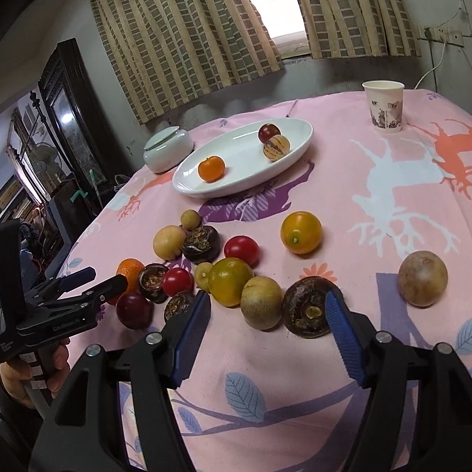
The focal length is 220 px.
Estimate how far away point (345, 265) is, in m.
0.182
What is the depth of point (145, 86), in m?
0.870
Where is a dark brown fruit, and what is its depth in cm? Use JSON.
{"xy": [303, 304], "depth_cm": 13.8}
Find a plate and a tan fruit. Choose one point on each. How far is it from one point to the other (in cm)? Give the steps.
Plate: at (240, 164), depth ≈ 36.8 cm
Tan fruit: at (261, 302), depth ≈ 14.5 cm
Gap across the image ≈ 17.3 cm
Depth gap = 36.8 - 14.5 = 22.3 cm
Total distance = √(gap across the image² + depth gap²) = √(17.3² + 22.3²) = 28.2 cm
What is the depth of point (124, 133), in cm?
125.2
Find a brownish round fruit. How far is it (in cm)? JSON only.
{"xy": [422, 276], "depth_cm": 12.4}
